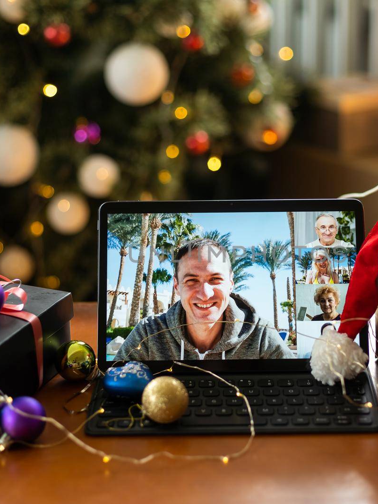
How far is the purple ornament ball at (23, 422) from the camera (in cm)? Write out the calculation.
Edge pixels: (23, 396), (23, 442)
Real size ≈ 4.5 cm
Size in pixels = 442 - 396 = 46 px
Focal length ≈ 700 px
Depth = focal length · real size / size in pixels = 700 · 4.5 / 46 = 68.5 cm
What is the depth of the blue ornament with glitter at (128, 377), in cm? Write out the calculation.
Edge pixels: (102, 378), (153, 378)
Real size ≈ 5.5 cm
Size in pixels = 153 - 102 = 51 px
Depth = focal length · real size / size in pixels = 700 · 5.5 / 51 = 75.5 cm
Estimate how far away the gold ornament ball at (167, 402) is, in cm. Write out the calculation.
Edge pixels: (165, 375), (165, 424)
Real size ≈ 5.0 cm
Size in pixels = 424 - 375 = 49 px
Depth = focal length · real size / size in pixels = 700 · 5.0 / 49 = 71.4 cm
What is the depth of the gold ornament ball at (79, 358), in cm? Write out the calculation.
Edge pixels: (76, 340), (76, 381)
Real size ≈ 4.8 cm
Size in pixels = 381 - 340 = 41 px
Depth = focal length · real size / size in pixels = 700 · 4.8 / 41 = 82.0 cm
